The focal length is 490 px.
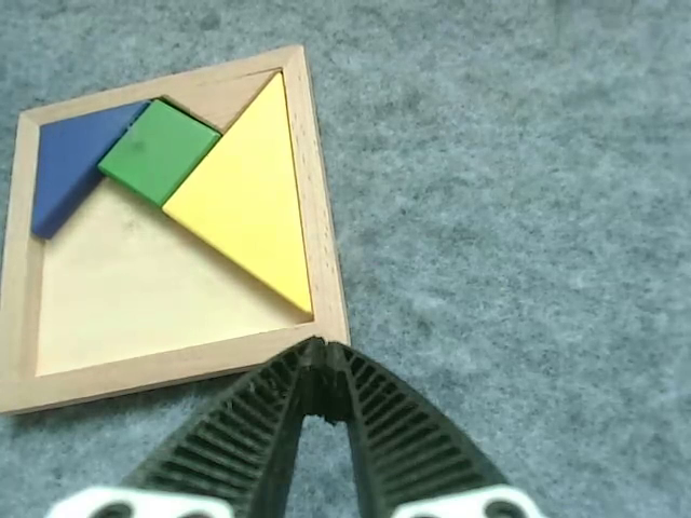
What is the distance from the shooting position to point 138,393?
0.160m

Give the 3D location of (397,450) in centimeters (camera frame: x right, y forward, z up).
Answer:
(0.7, 8.6, -3.4)

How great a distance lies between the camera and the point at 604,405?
13.9cm

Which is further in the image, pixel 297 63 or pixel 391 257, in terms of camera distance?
pixel 297 63

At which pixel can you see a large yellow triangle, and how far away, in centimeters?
(251, 206), 16.7 centimeters

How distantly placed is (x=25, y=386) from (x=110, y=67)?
0.446 ft

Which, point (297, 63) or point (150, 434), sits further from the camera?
point (297, 63)

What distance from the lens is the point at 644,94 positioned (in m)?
0.169

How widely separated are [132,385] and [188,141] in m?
0.087

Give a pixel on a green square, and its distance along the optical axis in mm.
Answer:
(158, 149), 180 mm

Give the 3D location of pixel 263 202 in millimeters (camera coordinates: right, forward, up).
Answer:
(-32, 166, 20)

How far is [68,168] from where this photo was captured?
0.184 metres

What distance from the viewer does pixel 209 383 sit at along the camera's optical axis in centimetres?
15.8

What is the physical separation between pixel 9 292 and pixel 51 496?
70 mm

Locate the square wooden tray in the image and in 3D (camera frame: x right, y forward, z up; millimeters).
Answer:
[329, 271], at (-9, 155, -4)

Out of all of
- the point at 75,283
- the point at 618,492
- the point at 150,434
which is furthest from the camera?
the point at 75,283

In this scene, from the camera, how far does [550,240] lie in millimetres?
157

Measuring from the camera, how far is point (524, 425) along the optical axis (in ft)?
0.460

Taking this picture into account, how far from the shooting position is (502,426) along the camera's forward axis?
141 millimetres
